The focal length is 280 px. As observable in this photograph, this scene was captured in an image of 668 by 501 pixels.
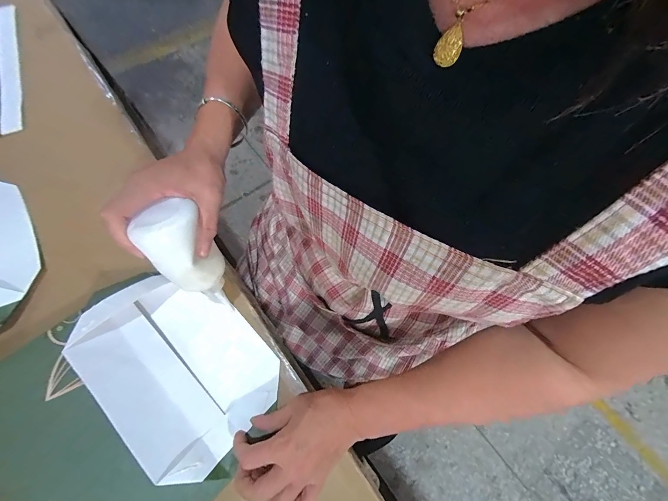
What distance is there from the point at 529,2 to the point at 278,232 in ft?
1.204

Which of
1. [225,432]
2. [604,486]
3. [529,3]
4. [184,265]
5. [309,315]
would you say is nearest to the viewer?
[529,3]

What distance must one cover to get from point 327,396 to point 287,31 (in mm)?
322

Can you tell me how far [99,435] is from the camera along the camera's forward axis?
1.346ft

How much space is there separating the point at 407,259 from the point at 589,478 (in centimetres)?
129.4

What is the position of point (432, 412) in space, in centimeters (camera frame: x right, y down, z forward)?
(9.2, 15.0, 26.1)

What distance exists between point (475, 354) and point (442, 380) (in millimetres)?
41

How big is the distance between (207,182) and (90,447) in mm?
427

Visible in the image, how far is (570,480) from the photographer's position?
90.9 centimetres

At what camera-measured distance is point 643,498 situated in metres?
0.910

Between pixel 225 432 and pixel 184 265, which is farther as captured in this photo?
pixel 225 432

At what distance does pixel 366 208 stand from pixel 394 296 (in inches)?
2.78

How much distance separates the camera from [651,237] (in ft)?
0.374

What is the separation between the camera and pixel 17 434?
13.73 inches

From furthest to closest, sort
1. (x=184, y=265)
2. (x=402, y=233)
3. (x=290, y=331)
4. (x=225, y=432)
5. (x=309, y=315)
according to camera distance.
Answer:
(x=290, y=331)
(x=309, y=315)
(x=225, y=432)
(x=184, y=265)
(x=402, y=233)

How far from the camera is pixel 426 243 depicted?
0.166m

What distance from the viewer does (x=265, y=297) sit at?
496 millimetres

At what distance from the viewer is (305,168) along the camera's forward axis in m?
0.195

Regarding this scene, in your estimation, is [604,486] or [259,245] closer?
[259,245]

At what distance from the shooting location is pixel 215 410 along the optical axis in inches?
13.10

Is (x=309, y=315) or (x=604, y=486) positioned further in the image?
(x=604, y=486)

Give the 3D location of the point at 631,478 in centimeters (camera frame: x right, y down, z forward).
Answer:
(95.8, 73.3, 90.6)

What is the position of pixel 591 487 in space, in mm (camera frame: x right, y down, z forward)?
(821, 756, 899)
